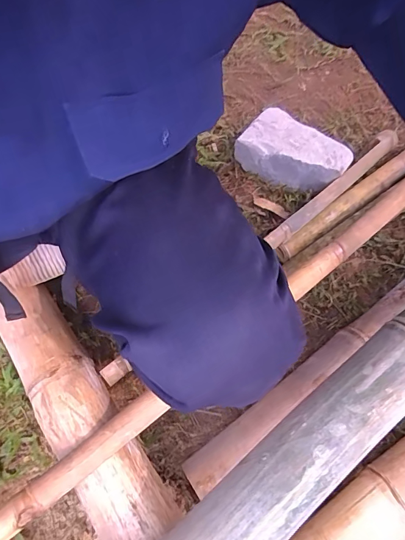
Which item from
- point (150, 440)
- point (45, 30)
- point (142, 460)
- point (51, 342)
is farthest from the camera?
point (150, 440)

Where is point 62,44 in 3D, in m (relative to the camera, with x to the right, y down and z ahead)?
(-0.077, -0.124, 0.214)

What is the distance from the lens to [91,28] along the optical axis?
0.706 feet

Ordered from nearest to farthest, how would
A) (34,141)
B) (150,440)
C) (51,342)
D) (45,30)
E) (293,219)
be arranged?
(45,30), (34,141), (51,342), (150,440), (293,219)

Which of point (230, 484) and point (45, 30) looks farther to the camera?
point (230, 484)

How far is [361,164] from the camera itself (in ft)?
2.701

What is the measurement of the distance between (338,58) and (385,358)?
849mm

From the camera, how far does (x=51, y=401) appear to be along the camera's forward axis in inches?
19.18

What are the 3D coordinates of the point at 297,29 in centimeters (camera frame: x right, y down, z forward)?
(24.3, -61.6, 99.8)

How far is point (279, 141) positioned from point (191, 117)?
0.496 meters

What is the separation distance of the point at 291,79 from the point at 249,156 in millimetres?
329

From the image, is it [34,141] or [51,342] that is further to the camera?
[51,342]

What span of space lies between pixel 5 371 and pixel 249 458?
16.92 inches

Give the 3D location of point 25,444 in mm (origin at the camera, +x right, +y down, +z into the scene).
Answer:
(-265, 262, 586)

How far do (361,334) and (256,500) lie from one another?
0.318m

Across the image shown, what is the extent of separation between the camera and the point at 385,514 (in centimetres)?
47.5

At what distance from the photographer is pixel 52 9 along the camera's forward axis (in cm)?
20.0

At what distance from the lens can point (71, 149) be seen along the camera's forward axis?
26.4 centimetres

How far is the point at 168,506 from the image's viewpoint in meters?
0.446

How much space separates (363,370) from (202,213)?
0.837 ft

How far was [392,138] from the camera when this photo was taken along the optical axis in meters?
0.841

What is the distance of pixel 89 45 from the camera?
0.726 feet

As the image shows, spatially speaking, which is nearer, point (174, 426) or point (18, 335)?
point (18, 335)
